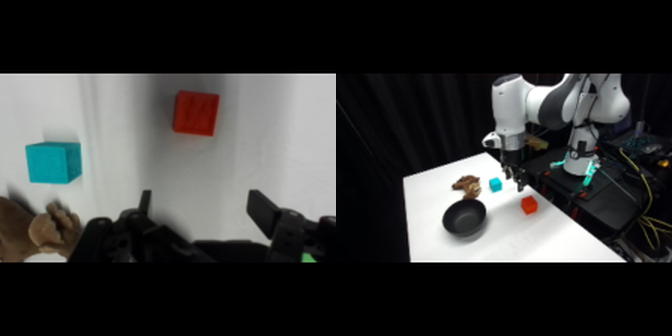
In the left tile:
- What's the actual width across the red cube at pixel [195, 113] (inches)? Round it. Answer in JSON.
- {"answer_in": 2}
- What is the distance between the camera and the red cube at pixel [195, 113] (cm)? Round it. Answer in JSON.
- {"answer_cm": 25}
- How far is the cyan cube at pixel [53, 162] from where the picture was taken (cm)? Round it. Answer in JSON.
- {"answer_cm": 26}
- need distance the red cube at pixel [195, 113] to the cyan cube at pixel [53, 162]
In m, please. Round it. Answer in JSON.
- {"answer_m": 0.22}
